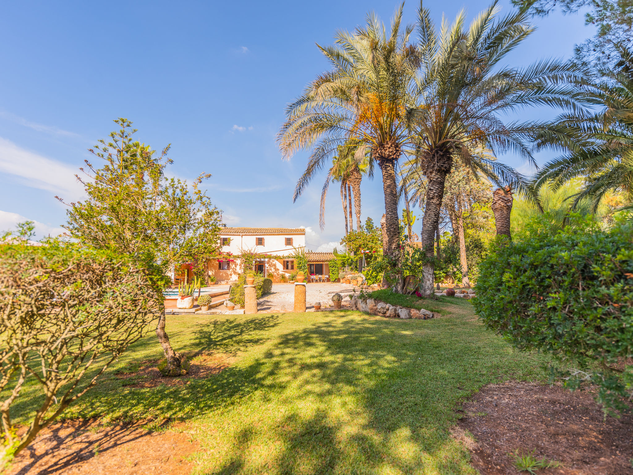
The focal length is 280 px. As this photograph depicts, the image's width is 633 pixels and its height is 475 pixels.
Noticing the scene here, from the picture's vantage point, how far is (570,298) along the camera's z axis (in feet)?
6.98

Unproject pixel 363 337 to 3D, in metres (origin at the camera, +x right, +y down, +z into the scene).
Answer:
(1.17, 2.49, 6.84)

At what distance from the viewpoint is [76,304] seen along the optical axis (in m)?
2.53

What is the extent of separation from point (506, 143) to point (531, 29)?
10.8 feet

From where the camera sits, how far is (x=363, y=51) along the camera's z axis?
1054cm

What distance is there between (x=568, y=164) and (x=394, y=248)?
7.27m

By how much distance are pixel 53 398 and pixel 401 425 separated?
11.2ft

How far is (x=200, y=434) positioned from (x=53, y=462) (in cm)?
127

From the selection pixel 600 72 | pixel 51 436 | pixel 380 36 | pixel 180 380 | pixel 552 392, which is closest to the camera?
pixel 51 436

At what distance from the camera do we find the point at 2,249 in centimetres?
219

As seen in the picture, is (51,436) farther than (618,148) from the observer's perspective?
No

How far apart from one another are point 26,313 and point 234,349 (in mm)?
4362

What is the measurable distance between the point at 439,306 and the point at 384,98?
813 centimetres

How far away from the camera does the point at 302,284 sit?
11.6 m

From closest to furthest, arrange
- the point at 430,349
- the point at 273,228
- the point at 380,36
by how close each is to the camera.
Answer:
1. the point at 430,349
2. the point at 380,36
3. the point at 273,228

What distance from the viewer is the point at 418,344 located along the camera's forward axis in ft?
20.0

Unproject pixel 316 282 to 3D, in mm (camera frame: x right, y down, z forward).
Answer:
(-50, 4826, 29734)

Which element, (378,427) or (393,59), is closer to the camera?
(378,427)

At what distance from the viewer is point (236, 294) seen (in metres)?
13.3

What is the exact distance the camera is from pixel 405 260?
11172 mm

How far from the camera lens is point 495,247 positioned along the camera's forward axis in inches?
122

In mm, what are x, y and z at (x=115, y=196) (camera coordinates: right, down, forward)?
(-3457, -705, 4738)

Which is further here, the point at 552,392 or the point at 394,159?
the point at 394,159
